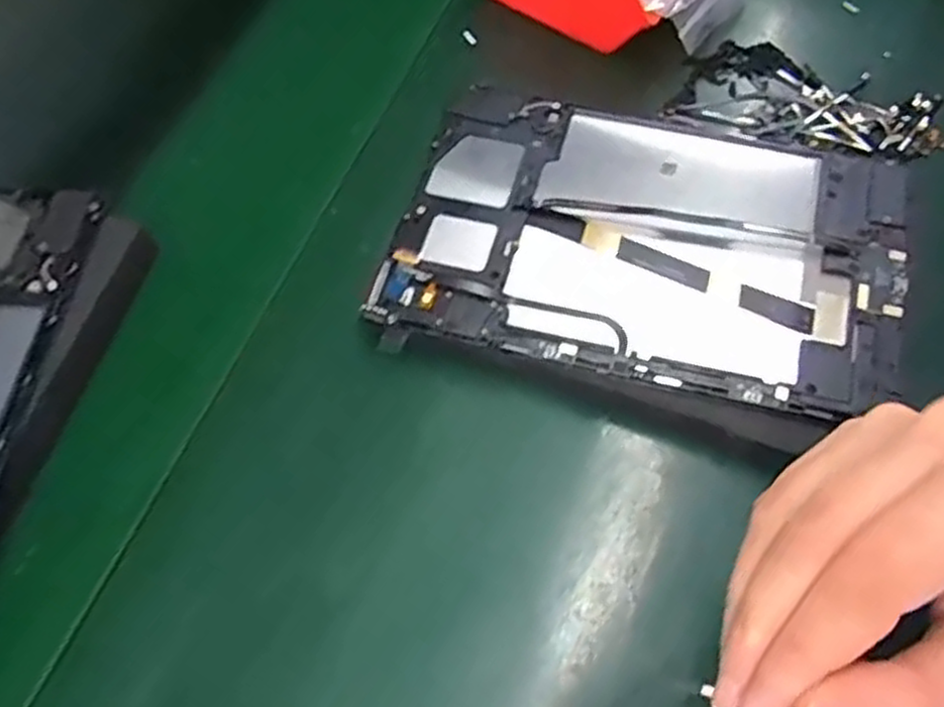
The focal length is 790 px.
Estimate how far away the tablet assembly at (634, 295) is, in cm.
38.5
